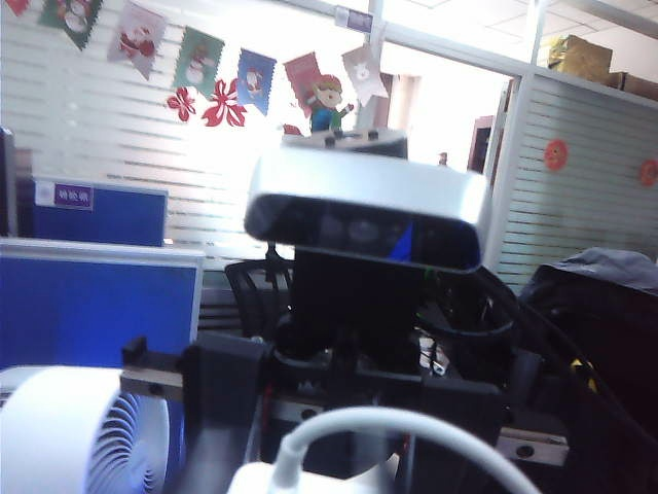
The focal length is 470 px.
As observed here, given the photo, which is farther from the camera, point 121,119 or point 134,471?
point 121,119

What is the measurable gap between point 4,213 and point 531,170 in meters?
2.199

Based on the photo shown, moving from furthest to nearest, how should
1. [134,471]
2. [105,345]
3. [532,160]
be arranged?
[532,160]
[105,345]
[134,471]

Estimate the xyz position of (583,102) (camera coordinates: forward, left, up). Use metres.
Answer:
(2.363, -1.236, 0.734)

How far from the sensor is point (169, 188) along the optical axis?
1.867 m

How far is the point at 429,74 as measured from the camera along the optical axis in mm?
2357

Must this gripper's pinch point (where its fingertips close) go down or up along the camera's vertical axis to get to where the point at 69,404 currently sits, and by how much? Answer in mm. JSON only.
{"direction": "down", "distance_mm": 111}

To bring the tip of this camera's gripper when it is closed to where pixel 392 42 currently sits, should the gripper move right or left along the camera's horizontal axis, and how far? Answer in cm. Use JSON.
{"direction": "right", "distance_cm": 25.4}

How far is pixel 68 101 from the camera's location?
169.1 cm

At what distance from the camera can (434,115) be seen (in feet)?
7.899

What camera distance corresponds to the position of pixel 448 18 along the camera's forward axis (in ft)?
8.364

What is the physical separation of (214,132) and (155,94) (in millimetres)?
249

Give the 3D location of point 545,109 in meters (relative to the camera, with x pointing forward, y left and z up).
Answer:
(2.279, -1.007, 0.673)

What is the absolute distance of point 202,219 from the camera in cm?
193.3

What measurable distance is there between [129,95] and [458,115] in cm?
157.4

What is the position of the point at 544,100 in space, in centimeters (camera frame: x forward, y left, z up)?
(226.9, -99.8, 71.5)

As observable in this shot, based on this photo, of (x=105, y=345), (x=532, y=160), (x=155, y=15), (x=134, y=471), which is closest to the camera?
(x=134, y=471)

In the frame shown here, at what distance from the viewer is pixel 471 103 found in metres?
2.456

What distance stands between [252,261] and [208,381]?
1851 millimetres

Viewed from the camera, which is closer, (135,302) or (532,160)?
(135,302)

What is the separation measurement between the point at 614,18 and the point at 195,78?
226.2cm

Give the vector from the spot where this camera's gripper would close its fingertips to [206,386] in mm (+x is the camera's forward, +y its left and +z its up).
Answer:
(72, 38, -11)

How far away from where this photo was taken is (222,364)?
16.5 centimetres

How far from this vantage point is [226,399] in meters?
0.166

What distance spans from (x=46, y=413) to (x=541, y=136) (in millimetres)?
2354

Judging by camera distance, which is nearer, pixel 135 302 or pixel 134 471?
pixel 134 471

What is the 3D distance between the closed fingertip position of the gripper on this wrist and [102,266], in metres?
0.655
